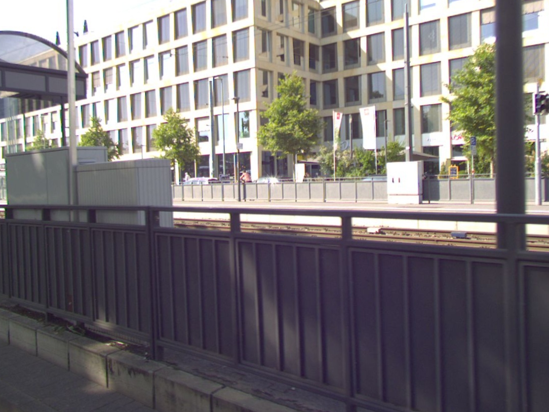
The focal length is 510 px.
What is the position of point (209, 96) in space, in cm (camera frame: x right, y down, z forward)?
(-531, -871, 4072)

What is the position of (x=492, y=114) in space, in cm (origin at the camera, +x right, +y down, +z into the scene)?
(1067, -438, 2512)

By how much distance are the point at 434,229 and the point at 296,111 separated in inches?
946

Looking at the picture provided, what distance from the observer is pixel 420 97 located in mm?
47233

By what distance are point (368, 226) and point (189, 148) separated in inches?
1222

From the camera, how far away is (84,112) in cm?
397

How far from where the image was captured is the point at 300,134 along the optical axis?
3301 cm

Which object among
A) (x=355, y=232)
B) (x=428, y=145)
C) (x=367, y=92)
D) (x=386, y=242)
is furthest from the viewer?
(x=367, y=92)

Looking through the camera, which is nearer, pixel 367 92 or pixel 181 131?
pixel 181 131

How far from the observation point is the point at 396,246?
1038cm

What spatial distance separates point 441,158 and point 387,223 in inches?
1383

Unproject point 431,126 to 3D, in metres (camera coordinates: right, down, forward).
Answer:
(14.49, -7.11, 47.06)

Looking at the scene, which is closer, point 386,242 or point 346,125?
point 386,242

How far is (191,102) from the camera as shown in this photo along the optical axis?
50.7 m

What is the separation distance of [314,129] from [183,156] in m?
12.8

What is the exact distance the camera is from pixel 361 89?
50736 millimetres

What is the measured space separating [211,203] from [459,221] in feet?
36.2

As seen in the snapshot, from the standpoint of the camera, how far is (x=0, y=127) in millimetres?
5841

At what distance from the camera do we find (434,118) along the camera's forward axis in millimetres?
46888

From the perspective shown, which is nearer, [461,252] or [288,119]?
[461,252]

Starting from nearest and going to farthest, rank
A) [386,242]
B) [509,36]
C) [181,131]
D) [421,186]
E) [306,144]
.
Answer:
[509,36] → [386,242] → [421,186] → [306,144] → [181,131]

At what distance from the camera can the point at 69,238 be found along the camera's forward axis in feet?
31.2

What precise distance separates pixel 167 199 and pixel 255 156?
42541 mm
